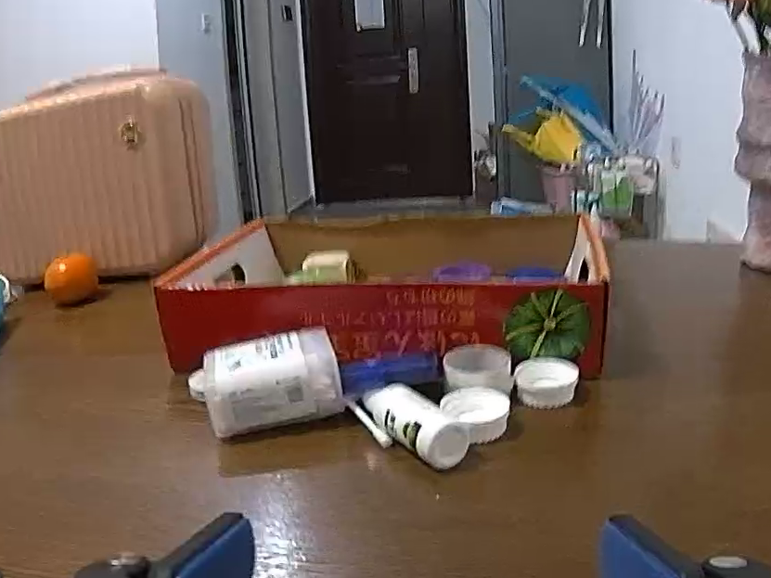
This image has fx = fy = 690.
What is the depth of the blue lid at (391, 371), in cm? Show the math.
Real size ≈ 6.1 cm
Opposite edges: (342, 382), (438, 362)
Size in pixels = sqrt((438 - 342)^2 + (382 - 362)^2) = 98 px
Distance = focal length * real size / size in pixels = 690 * 6.1 / 98 = 42.9 cm
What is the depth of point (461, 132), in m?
4.794
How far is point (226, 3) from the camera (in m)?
3.527
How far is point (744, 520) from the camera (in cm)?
31.4
